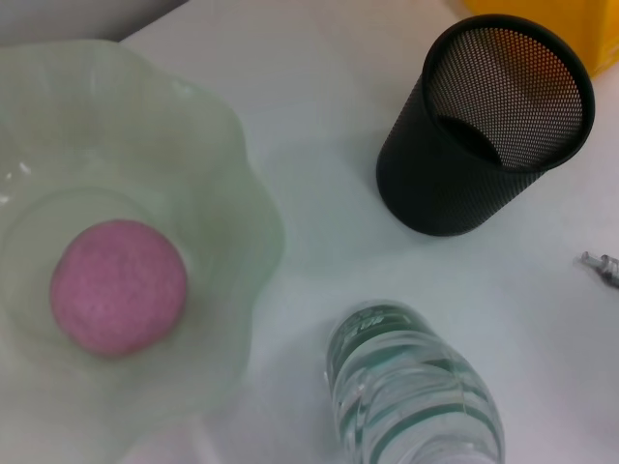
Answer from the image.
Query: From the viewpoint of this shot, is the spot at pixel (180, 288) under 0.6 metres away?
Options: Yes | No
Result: Yes
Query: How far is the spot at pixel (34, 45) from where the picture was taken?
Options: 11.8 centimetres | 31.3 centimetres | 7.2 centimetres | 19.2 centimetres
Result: 31.3 centimetres
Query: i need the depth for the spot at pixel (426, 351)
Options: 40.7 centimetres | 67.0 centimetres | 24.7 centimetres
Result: 24.7 centimetres
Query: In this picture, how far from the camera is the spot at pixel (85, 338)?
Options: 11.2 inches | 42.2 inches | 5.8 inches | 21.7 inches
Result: 11.2 inches
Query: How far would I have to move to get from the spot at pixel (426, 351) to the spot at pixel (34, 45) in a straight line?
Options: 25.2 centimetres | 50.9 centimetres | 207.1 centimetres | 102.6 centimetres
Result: 25.2 centimetres
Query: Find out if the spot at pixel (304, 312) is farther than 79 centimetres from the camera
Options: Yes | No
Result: No
